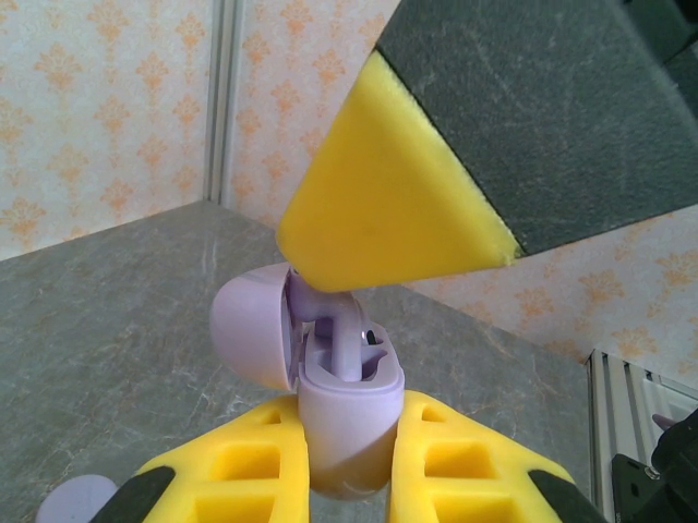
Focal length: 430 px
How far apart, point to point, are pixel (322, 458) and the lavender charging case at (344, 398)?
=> 0.012 meters.
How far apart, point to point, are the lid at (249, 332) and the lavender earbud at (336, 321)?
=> 0.017 meters.
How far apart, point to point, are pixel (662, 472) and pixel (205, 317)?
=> 0.465 meters.
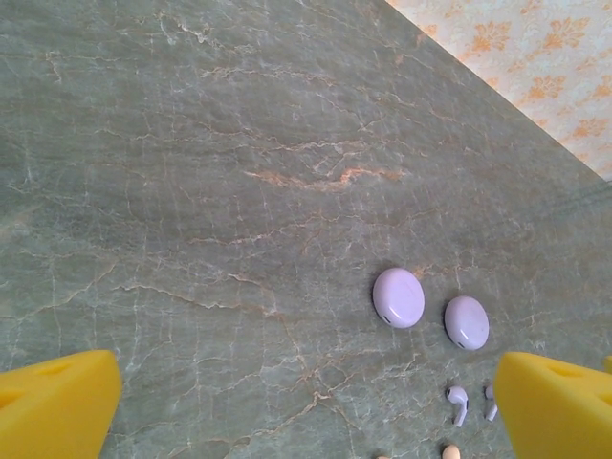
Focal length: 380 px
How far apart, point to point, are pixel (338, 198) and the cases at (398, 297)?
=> 0.096 meters.
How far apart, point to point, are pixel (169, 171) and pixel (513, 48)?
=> 0.529 meters.
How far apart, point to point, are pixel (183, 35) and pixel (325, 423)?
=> 0.302 meters.
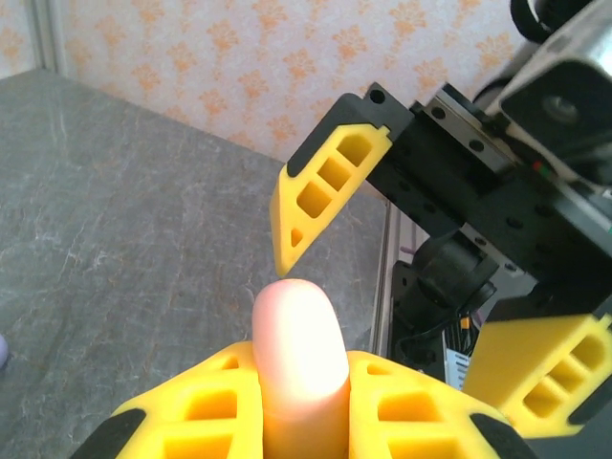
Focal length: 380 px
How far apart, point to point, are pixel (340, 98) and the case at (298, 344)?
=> 0.096 meters.
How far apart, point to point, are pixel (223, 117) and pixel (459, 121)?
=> 0.655 meters.
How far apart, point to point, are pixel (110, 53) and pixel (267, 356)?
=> 0.819 meters.
